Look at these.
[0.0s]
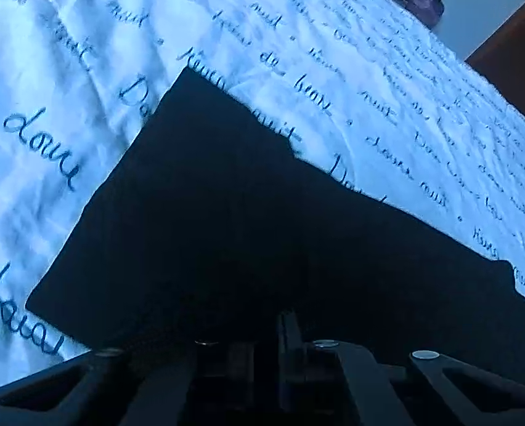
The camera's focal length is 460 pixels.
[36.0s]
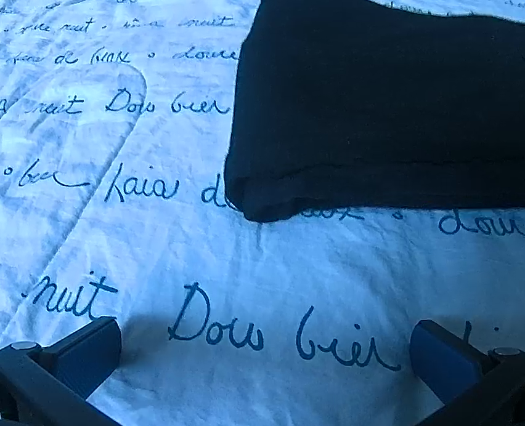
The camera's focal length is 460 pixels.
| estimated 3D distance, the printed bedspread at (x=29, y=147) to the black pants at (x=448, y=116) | 23.7 centimeters. |
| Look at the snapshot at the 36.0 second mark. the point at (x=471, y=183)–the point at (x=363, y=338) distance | 8.7 centimeters. |
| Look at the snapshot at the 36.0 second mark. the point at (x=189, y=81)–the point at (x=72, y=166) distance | 9.7 centimeters. |
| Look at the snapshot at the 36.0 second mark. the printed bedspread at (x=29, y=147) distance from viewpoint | 25.2 centimeters. |
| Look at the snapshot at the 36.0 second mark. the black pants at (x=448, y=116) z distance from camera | 21.0 centimeters. |
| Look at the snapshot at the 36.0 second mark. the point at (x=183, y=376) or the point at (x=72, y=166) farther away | The point at (x=72, y=166). |
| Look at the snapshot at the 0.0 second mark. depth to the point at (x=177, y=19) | 31.5 centimeters. |
